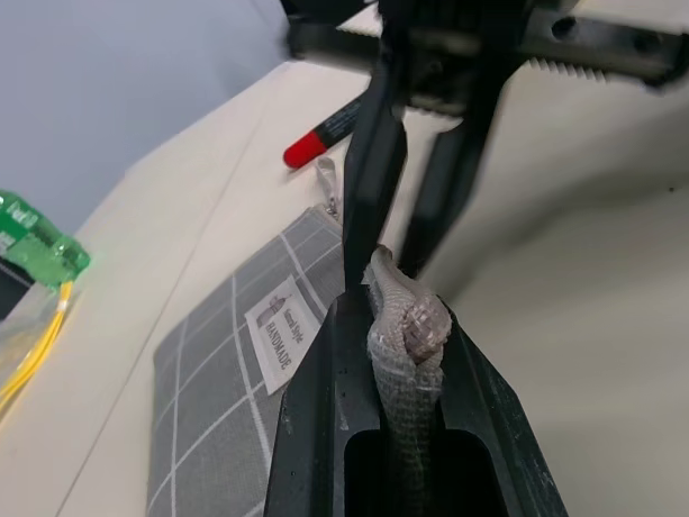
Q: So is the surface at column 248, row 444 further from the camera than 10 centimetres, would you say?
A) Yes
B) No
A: A
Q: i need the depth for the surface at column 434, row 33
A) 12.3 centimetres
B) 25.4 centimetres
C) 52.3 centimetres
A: A
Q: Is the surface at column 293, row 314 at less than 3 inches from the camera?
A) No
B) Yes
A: A
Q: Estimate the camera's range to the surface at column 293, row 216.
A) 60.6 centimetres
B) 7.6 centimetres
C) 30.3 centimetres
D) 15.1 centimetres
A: C
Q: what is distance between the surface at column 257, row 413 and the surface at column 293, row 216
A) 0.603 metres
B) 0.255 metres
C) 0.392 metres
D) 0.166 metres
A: D
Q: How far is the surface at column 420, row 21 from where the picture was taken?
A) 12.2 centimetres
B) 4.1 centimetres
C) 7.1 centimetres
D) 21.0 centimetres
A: A
